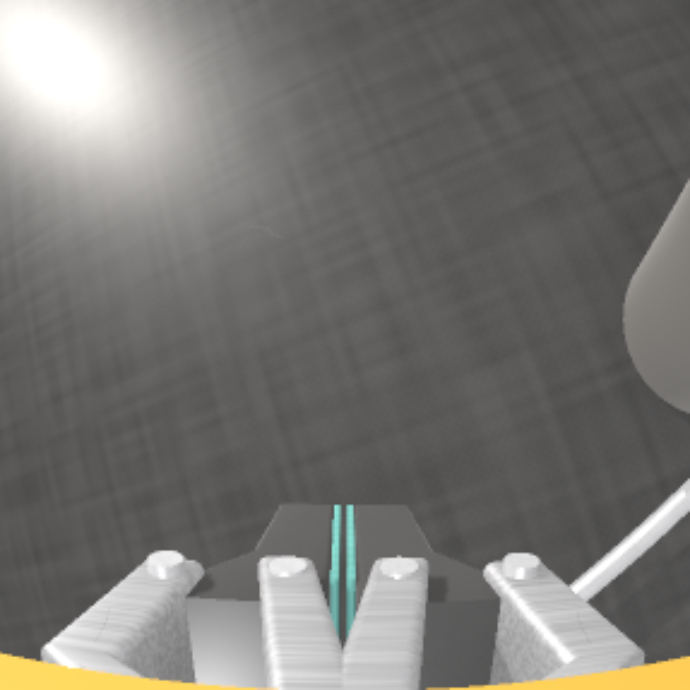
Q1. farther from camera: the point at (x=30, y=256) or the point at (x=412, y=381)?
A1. the point at (x=30, y=256)

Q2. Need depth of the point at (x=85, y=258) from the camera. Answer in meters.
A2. 0.148 meters

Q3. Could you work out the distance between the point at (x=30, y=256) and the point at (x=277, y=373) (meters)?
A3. 0.086 meters

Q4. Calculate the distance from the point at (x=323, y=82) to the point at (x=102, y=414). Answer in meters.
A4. 0.097 meters

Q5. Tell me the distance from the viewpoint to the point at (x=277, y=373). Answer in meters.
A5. 0.127 meters

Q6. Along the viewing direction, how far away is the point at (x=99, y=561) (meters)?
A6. 0.131 meters

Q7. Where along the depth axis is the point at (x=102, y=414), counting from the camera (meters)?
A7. 0.137 meters

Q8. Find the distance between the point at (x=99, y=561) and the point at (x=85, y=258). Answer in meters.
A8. 0.078 meters

